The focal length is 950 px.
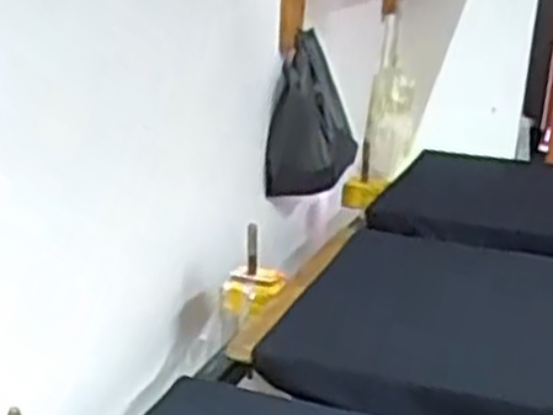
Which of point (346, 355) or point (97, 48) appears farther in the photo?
point (346, 355)

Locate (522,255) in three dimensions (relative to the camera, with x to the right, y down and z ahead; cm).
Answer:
(33.6, 6.5, 129.3)

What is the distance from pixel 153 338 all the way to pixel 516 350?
1.854 ft

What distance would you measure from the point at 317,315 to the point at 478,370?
289 millimetres

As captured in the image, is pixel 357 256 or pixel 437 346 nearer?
pixel 357 256

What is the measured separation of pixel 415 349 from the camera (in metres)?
1.50

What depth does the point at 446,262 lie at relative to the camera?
4.518ft

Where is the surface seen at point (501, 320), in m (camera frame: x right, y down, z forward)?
(0.340, 0.171, 1.425)

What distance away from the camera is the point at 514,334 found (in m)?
1.44

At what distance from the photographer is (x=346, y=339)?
1488 millimetres

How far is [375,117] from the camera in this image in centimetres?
198.0

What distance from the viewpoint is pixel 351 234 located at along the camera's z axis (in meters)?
1.36

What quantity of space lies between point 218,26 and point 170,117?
167 mm

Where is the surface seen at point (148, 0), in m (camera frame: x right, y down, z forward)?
(-0.145, -0.234, 1.099)

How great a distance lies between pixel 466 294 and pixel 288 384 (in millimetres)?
487

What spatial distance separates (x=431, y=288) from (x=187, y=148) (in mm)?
455

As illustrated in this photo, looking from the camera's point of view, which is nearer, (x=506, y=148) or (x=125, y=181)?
(x=125, y=181)

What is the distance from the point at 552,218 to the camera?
4.671ft

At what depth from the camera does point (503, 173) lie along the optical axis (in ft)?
5.23

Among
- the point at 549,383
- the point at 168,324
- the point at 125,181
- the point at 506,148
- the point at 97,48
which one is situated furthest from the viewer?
the point at 506,148

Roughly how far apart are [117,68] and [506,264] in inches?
24.07

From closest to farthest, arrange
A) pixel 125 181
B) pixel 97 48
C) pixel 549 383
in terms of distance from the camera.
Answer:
pixel 97 48 < pixel 125 181 < pixel 549 383

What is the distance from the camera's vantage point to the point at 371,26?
1.80 meters
